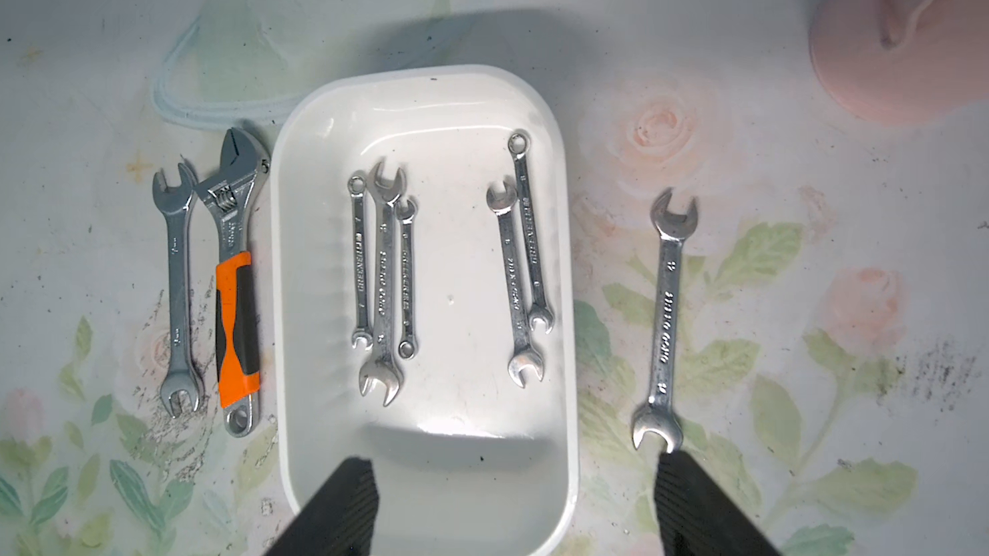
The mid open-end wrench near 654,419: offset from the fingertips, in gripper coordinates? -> Right 92 millimetres; down 140 millimetres; forward 131 millimetres.
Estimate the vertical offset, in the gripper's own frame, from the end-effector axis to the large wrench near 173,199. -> Down 59 millimetres.
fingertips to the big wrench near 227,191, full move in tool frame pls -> Left 205 millimetres; down 48 millimetres; forward 240 millimetres.
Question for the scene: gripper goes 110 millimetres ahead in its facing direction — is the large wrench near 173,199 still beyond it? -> Yes.
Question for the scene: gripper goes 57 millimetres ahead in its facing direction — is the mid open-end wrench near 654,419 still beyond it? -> Yes.
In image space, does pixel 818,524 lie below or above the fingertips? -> Below.
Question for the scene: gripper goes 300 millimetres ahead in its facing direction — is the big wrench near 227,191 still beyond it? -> No.
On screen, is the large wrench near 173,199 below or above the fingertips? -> Above.
